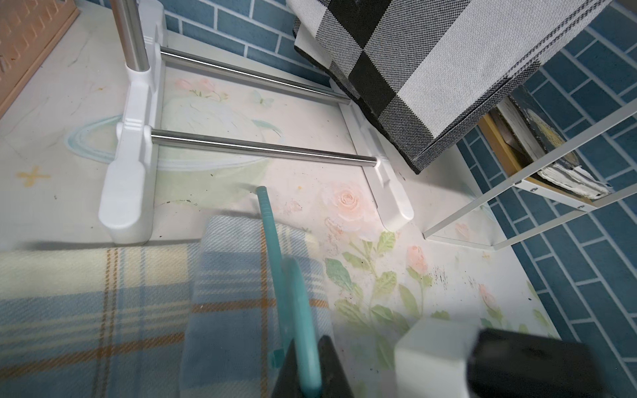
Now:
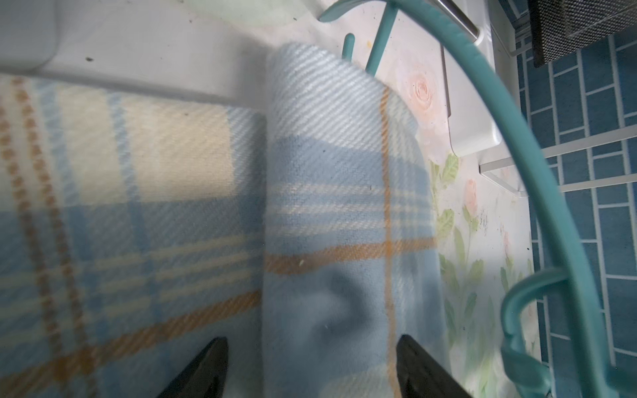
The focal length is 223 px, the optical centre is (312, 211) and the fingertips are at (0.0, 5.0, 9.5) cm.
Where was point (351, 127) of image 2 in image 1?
[240, 242]
